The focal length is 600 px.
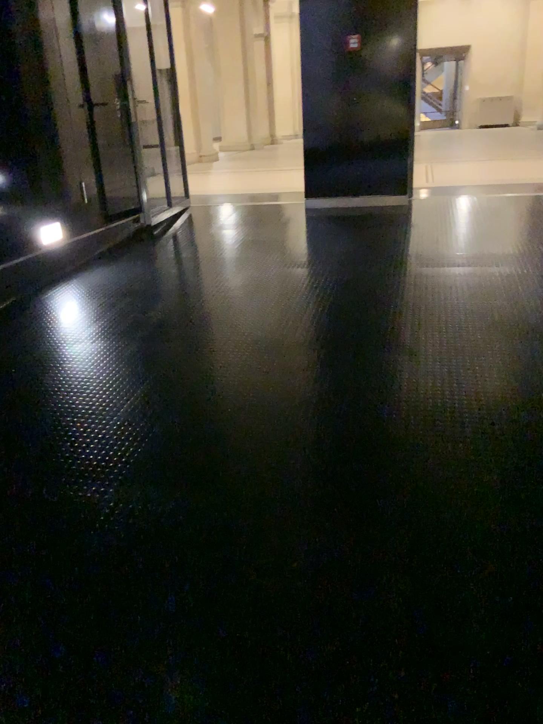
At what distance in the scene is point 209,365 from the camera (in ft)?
9.64

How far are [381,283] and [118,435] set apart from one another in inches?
82.6

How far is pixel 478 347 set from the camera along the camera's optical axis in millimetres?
2926

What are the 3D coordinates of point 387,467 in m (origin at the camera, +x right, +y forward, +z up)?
(0.41, 2.09, -0.39)

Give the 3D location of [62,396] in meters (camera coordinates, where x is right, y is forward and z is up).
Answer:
(-0.94, 2.72, -0.19)

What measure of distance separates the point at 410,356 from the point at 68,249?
289 cm

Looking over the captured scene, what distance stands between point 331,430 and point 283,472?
1.04ft

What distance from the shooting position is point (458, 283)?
12.3 ft

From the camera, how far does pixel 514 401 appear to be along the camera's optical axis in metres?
2.45

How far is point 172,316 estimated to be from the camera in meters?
3.60

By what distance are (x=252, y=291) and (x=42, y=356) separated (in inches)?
54.2

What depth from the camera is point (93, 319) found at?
11.8ft

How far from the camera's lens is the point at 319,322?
3322 mm

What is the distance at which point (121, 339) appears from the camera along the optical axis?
3320 mm

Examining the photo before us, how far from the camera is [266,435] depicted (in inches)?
91.7

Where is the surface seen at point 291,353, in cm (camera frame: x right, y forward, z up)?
(10, 298, 0)
